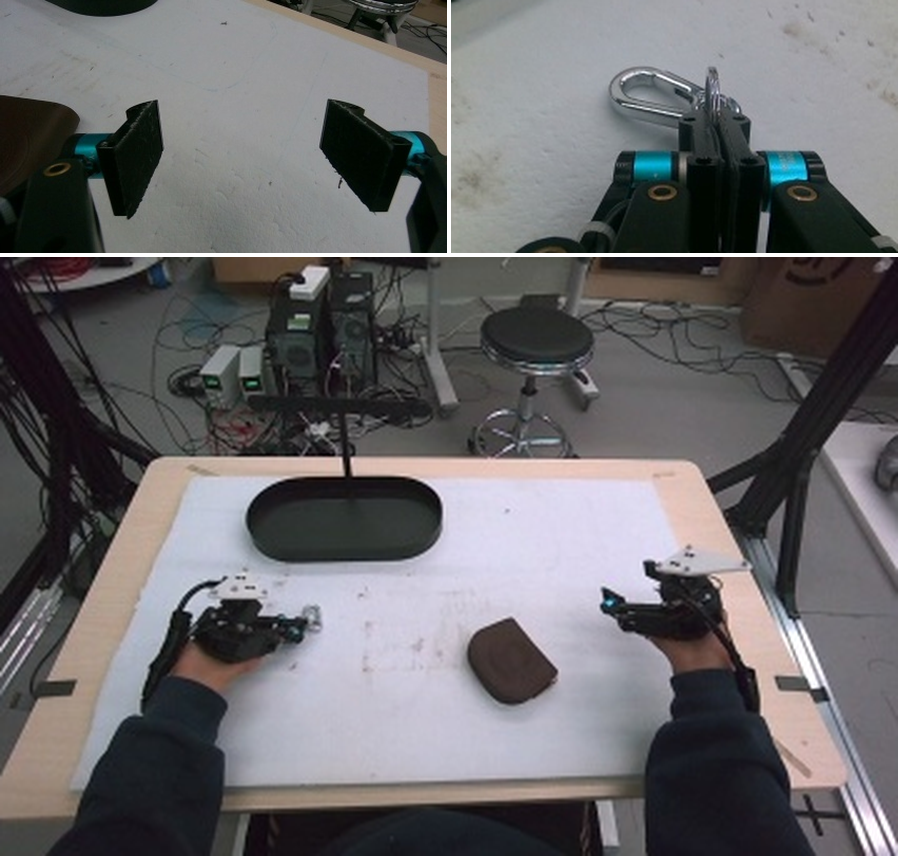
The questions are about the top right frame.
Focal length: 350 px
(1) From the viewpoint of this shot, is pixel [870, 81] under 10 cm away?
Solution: no
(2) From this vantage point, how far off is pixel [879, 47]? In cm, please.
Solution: 16.3 cm
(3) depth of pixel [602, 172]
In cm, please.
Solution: 11.6 cm
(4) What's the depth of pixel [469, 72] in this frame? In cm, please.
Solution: 13.1 cm
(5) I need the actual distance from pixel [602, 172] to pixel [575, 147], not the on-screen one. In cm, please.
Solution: 1.4 cm
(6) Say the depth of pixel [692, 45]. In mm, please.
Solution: 150 mm
